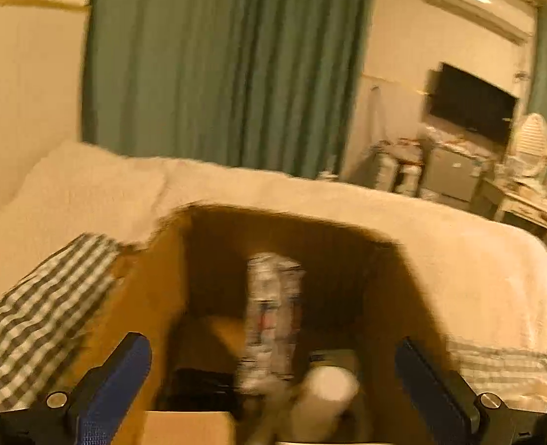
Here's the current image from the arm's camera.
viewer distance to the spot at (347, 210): 52.8 centimetres
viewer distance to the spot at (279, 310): 23.6 centimetres
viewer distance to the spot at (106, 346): 14.3 centimetres
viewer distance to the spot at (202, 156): 185.7 centimetres
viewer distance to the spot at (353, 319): 32.2 centimetres
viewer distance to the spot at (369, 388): 25.3 centimetres
